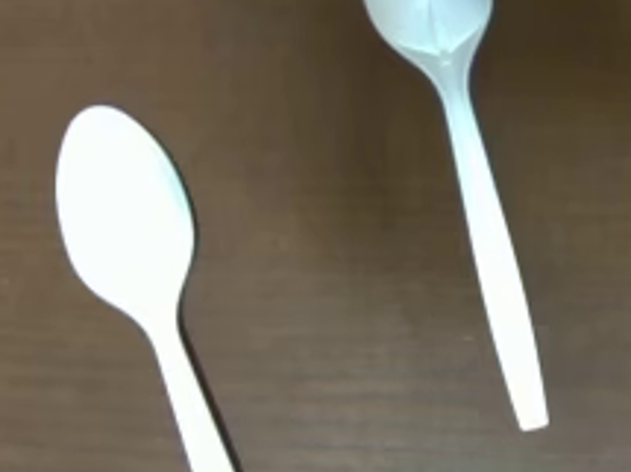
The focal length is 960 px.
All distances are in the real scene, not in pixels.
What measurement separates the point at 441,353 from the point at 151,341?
84 mm

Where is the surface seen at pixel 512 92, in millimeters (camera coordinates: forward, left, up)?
(276, -57, 42)

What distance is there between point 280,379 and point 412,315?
0.042 m

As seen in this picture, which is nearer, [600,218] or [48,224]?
[600,218]

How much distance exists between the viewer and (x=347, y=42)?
0.287m

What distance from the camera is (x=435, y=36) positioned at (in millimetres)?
279

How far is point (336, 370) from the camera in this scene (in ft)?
0.906

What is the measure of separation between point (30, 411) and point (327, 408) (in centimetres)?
8.7

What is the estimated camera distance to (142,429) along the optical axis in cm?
28.5

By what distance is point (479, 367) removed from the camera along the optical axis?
268mm

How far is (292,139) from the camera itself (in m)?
0.286

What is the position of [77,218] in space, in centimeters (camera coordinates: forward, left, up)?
(29.4, 6.7, 0.4)

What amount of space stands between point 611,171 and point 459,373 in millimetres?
73

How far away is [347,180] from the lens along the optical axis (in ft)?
0.925

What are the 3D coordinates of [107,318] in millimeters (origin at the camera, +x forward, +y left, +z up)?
(291, 59, -24)

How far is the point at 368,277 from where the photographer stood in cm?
27.7

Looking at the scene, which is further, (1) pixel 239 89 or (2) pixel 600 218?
(1) pixel 239 89

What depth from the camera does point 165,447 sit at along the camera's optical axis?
0.283 meters

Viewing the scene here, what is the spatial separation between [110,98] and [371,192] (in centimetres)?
8.2

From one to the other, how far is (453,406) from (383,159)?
0.243ft
